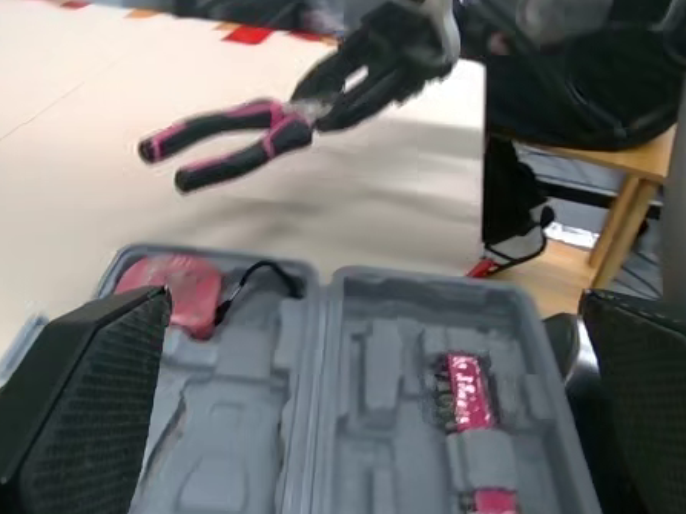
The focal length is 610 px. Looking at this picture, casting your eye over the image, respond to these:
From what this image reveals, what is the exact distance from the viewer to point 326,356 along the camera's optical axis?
31.6cm

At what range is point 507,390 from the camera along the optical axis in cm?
31.4

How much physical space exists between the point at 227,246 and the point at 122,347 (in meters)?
0.315

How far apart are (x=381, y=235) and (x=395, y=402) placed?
148 mm

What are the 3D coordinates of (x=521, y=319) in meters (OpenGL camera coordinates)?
(0.104, -0.037, -0.359)

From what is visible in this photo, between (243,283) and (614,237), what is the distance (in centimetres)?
105.0

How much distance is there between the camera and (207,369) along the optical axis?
0.307 m

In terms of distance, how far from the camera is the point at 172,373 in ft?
0.992

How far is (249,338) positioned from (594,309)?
24.5cm

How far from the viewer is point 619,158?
0.994 m

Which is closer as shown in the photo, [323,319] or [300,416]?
[300,416]

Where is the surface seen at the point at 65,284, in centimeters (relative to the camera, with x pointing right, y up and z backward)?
(-16.3, -1.6, -35.2)

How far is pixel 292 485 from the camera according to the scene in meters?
0.256

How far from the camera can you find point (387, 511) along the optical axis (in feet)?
0.843

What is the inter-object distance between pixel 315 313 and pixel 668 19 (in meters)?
0.316

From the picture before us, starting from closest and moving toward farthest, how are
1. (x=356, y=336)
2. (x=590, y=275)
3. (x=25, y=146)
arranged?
(x=356, y=336) < (x=25, y=146) < (x=590, y=275)

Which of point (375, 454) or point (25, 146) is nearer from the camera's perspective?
point (375, 454)

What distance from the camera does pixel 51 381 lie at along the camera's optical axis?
0.066 metres

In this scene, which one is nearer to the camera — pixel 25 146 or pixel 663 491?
pixel 663 491

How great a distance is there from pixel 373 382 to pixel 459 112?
0.368 meters

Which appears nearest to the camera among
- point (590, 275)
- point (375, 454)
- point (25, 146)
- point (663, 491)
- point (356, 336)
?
point (663, 491)

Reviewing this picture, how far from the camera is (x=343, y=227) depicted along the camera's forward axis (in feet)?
1.385

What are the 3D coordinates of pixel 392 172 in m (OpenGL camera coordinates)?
(0.040, 0.068, -0.492)
